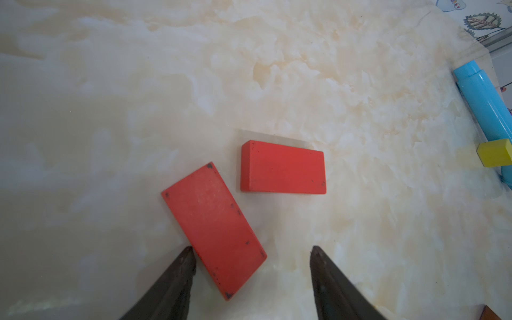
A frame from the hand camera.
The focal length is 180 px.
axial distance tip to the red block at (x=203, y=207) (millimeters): 9
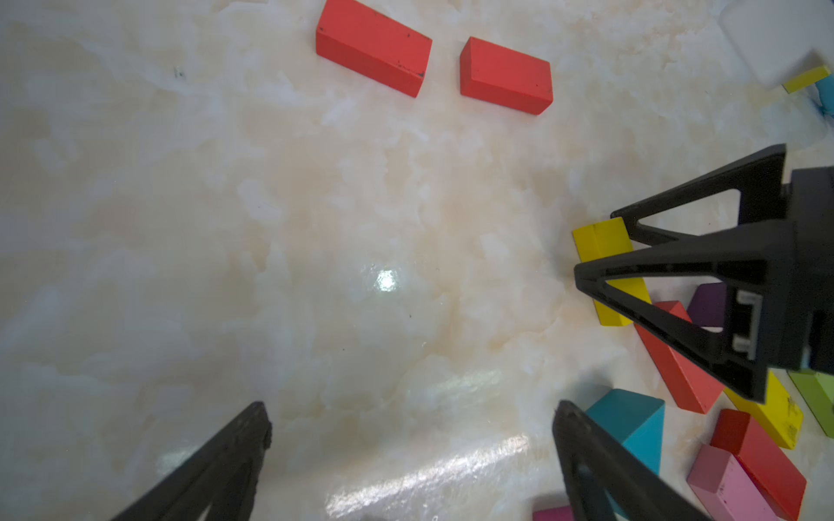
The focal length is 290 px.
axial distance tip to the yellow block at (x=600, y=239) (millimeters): 96
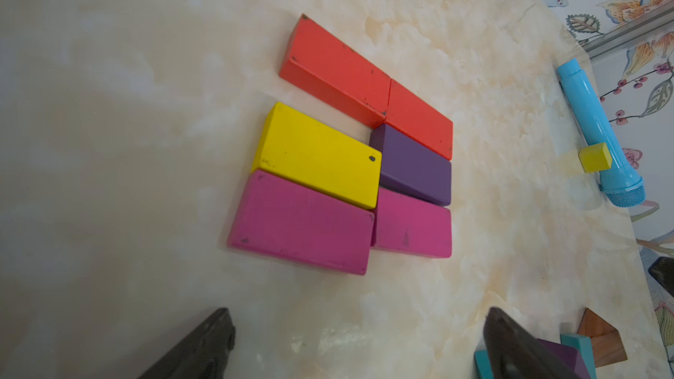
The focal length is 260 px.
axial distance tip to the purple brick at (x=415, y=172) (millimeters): 76
